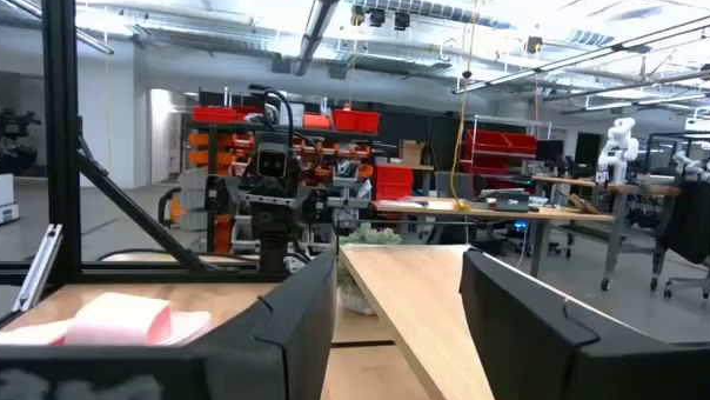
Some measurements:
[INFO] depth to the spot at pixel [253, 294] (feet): 2
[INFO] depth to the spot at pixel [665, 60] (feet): 15
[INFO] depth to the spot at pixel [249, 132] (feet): 8
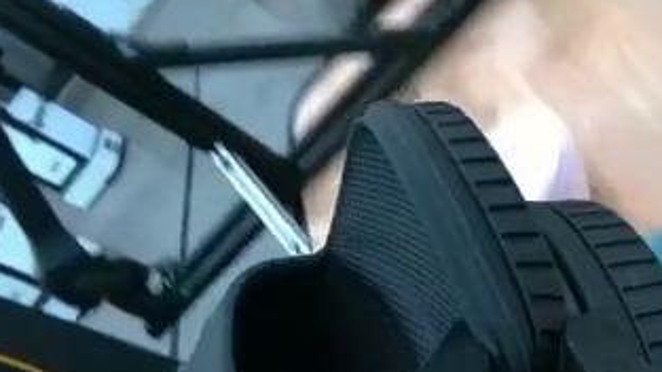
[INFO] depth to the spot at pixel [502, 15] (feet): 2
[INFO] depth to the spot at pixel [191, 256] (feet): 3
